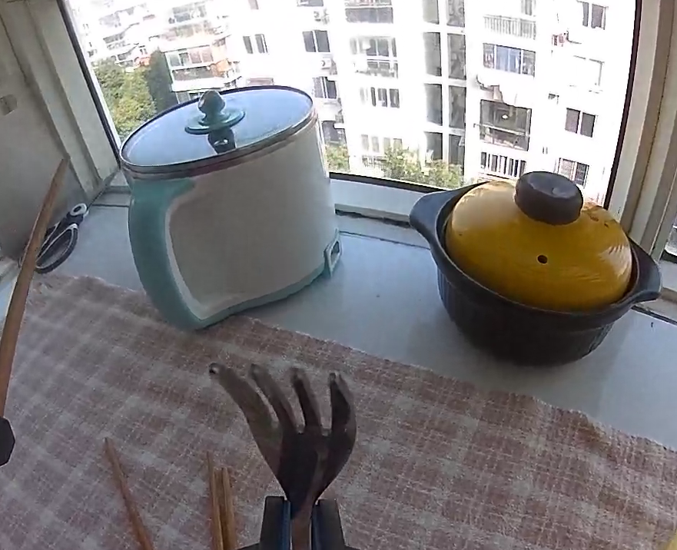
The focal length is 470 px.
**Compute the depth of the point at [103, 323] in camera coordinates.
(1) 0.42 meters (2) 0.21 meters**
(1) 0.42 meters

**Which is at a greater distance from the camera, the point at [461, 180] or the point at [266, 224]?
(1) the point at [461, 180] (2) the point at [266, 224]**
(1) the point at [461, 180]

**depth from camera for the point at [195, 378]
(1) 0.36 meters (2) 0.22 meters**
(1) 0.36 meters

**The point at [527, 80] — depth?
(1) 0.38 meters (2) 0.27 meters (3) 0.19 meters**
(1) 0.38 meters

**Can you estimate how far the point at [103, 323] is from the point at [195, 378]?
(1) 0.14 meters (2) 0.21 meters**
(1) 0.14 meters

